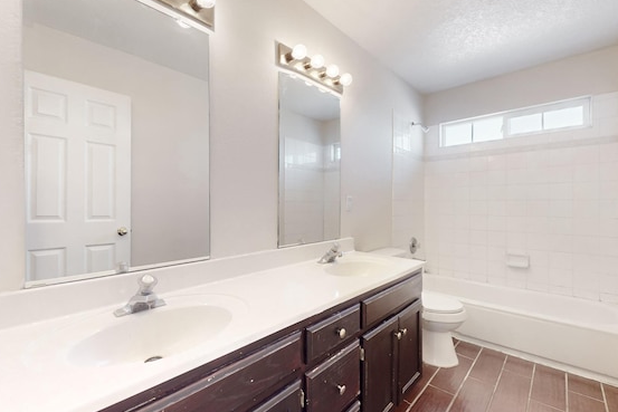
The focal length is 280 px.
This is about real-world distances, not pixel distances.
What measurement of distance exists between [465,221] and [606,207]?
1.07 metres

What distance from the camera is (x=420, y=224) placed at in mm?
3283

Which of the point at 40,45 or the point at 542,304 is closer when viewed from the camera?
the point at 40,45

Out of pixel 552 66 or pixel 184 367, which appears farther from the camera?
pixel 552 66

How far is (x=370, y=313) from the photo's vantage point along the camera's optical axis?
1.30 m

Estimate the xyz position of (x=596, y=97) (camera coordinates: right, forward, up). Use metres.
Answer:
(2.46, 2.44, 0.93)

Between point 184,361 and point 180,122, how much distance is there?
96cm

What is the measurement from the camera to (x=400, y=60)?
8.37ft

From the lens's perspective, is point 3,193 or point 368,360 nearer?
point 3,193

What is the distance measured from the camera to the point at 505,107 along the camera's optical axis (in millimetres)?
2831

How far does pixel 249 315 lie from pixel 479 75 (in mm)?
3180

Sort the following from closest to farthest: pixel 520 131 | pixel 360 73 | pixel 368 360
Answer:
pixel 368 360, pixel 360 73, pixel 520 131

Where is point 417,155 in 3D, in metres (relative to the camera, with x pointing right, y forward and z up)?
(1.23, 3.22, 0.58)

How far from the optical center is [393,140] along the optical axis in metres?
2.74

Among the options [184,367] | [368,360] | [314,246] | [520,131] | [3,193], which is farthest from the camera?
[520,131]

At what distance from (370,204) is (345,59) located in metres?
1.16

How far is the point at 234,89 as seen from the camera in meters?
1.40

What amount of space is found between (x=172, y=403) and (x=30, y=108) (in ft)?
3.23

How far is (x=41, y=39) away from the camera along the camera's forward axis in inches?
35.5

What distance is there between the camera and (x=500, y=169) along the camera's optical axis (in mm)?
2905

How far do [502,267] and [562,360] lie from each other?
3.21 feet

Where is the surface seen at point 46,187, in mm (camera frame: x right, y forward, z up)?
(-866, 915, 63)

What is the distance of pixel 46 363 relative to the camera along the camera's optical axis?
0.64 m
